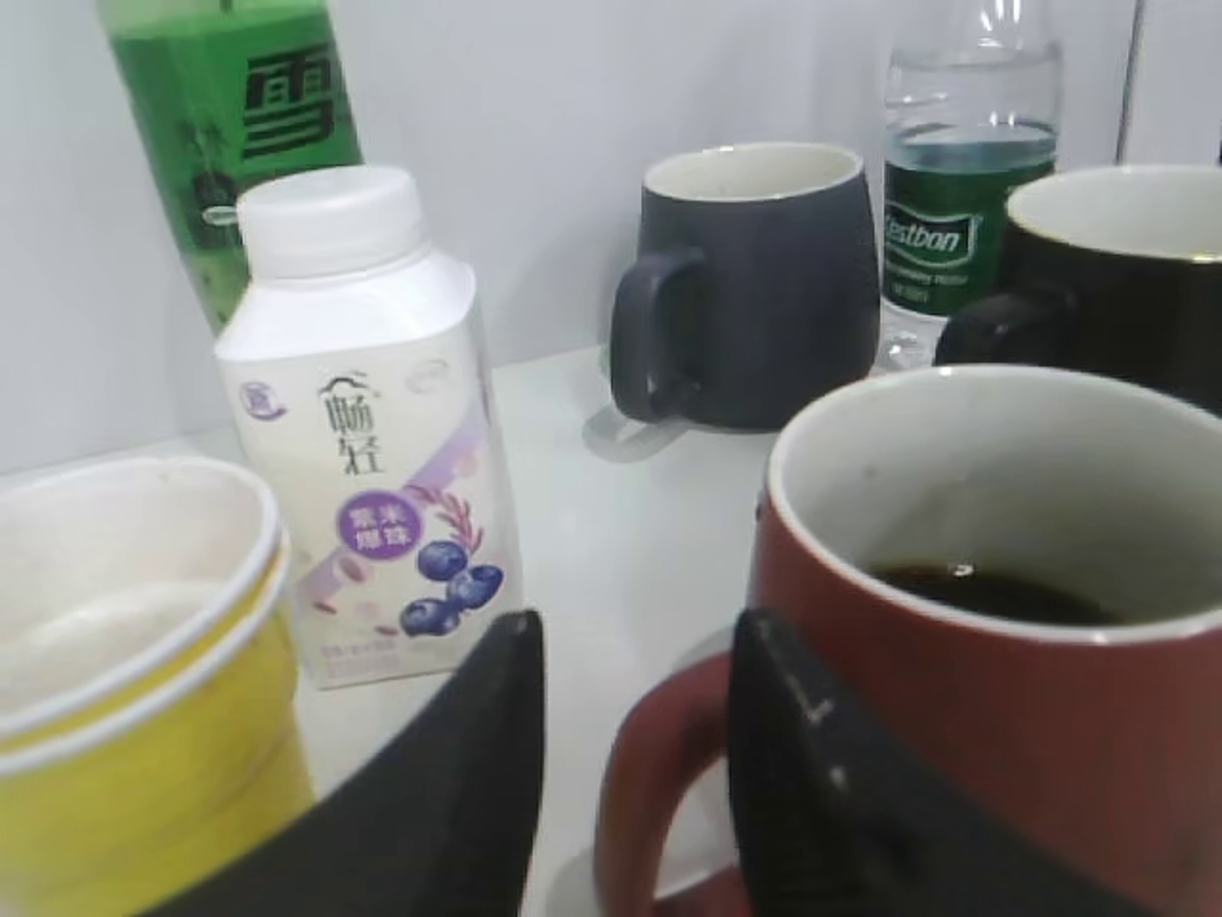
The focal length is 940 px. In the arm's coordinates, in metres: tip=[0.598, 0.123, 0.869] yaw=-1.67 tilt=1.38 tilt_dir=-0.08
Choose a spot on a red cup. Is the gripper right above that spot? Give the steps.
Red cup: pixel (991, 629)
Where the gripper would land: (636, 738)
Gap right in the image ~ 0.039 m
Gap up in the image ~ -0.008 m (measured in the arm's xy plane; from this camera angle, the point appears above the landing spot)
Image right, in the arm's axes = (cos(yaw), sin(yaw)) = (cos(-1.67), sin(-1.67)) = (-0.099, -0.995)
Image up, in the arm's axes = (-sin(yaw), cos(yaw)) = (0.995, -0.099)
Move = gap right * image right + gap up * image up = 0.039 * (-0.099, -0.995) + (-0.008) * (0.995, -0.099) = (-0.012, -0.038) m
Goal = tip + move = (0.598, 0.123) + (-0.012, -0.038) = (0.586, 0.085) m
Distance to move = sqrt((-0.012)**2 + (-0.038)**2) = 0.040 m
Lined up (within 0.02 m)? 0.040 >= 0.02, so no
